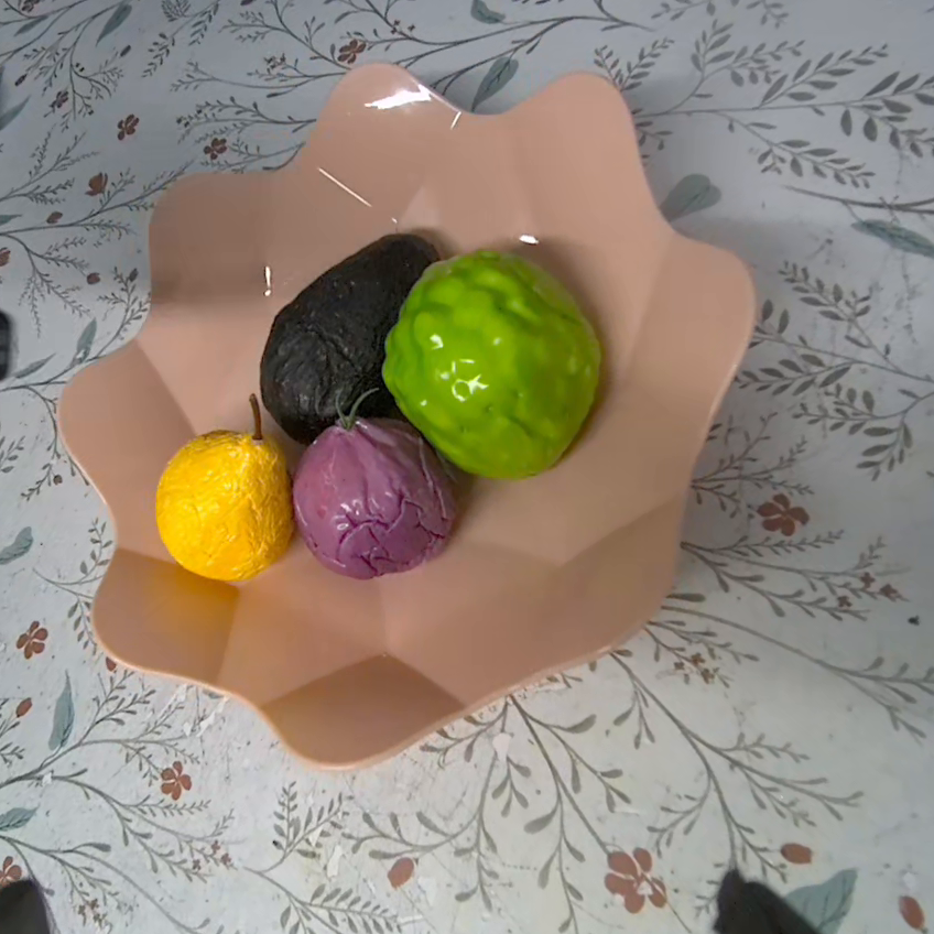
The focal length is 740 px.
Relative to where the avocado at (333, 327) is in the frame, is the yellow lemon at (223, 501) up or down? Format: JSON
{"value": "down"}
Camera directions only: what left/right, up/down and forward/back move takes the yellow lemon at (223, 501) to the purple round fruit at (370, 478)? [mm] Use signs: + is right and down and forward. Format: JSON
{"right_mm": 51, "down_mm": -7, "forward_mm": -3}
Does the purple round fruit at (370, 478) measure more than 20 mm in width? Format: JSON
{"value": true}
